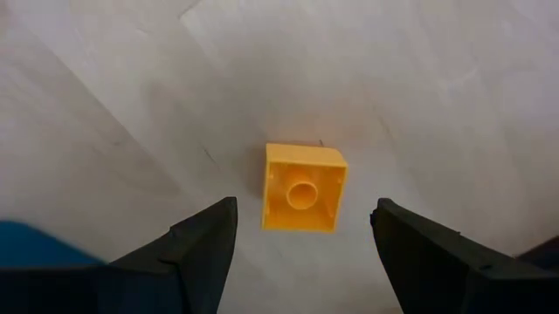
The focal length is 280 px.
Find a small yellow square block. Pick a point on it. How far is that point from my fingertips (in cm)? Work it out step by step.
Where the fingertips would meet: at (307, 206), depth ~ 10.9 cm
Small yellow square block: at (306, 168), depth ~ 11.3 cm
Ahead = object depth - fingertip depth = 11.3 - 10.9 = 0.4 cm
Right of the fingertips ~ 0.0 cm
Down from the fingertips ~ -1.4 cm
Total distance = sqrt(ahead**2 + right**2 + down**2) = sqrt(0.4**2 + 0.0**2 + (-1.4)**2) = 1.5 cm
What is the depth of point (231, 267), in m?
0.149
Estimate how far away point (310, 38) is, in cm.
11.2
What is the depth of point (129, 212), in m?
0.134
